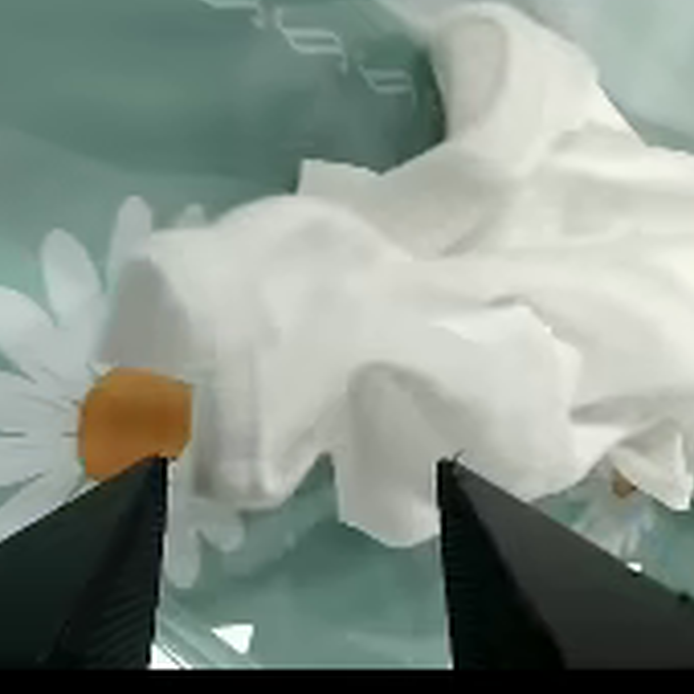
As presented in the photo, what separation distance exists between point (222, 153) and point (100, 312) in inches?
2.18

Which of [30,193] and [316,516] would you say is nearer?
[30,193]

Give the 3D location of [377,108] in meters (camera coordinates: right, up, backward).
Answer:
(0.009, 0.074, -0.304)

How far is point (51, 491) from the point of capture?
24.8cm

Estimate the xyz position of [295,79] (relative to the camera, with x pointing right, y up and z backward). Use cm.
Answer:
(-1.4, 7.6, -27.7)

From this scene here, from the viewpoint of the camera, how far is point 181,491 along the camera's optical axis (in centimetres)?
28.2

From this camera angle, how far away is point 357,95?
296 mm

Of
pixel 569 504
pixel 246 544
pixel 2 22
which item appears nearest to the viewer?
pixel 2 22

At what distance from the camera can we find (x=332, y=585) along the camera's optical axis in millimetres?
344

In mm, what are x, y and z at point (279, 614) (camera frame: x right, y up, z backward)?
(-22, -89, -327)

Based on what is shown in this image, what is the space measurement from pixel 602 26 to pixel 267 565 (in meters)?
0.238

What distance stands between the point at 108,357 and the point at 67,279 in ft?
0.078

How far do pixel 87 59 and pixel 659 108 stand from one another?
0.920 feet

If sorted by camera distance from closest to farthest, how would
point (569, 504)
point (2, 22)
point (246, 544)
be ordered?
1. point (2, 22)
2. point (246, 544)
3. point (569, 504)

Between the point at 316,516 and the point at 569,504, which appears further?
the point at 569,504

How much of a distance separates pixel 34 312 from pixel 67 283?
1.1 centimetres

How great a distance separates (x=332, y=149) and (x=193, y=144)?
5.2cm

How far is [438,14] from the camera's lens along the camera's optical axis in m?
0.314

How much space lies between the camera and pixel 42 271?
23.2 cm

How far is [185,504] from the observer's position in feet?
0.934

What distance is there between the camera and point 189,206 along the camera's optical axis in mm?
260

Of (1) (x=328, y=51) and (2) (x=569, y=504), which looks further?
(2) (x=569, y=504)

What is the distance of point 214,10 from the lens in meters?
0.252
